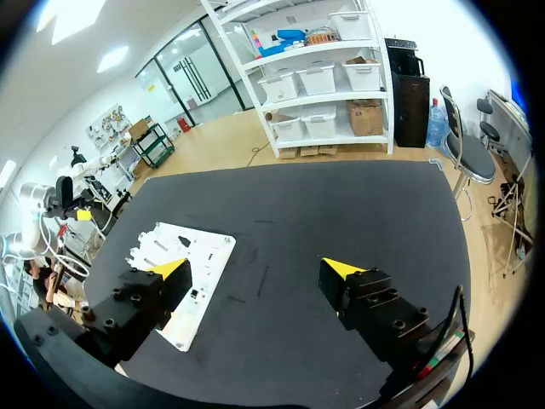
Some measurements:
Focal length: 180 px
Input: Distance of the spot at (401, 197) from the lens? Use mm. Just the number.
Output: 273
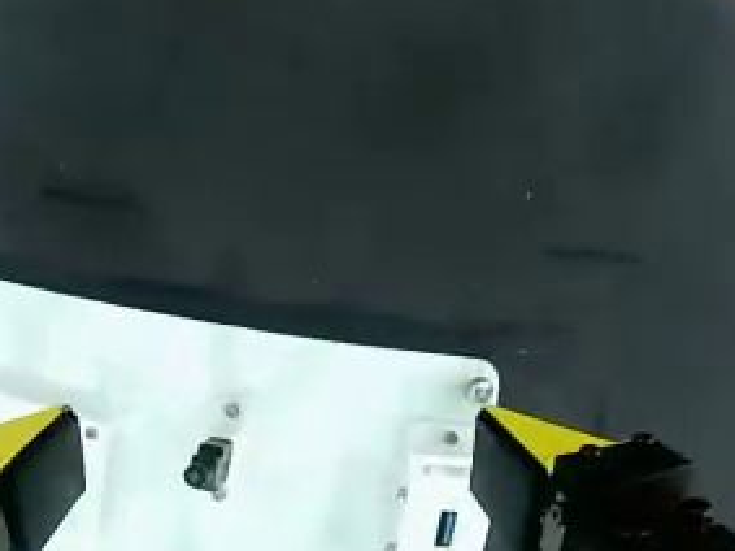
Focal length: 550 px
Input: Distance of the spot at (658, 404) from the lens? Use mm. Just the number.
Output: 203
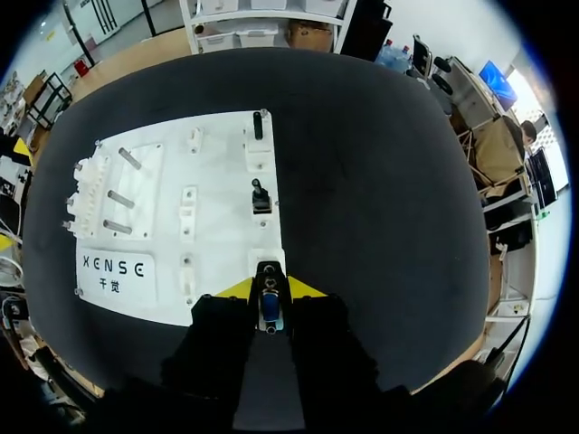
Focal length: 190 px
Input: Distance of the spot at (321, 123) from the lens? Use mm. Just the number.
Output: 234
